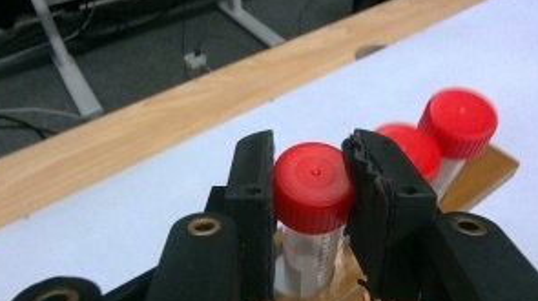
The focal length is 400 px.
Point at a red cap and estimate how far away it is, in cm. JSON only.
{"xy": [310, 181], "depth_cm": 8.6}
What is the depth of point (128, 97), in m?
1.377
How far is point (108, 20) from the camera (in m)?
1.794
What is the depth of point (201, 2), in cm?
190.3
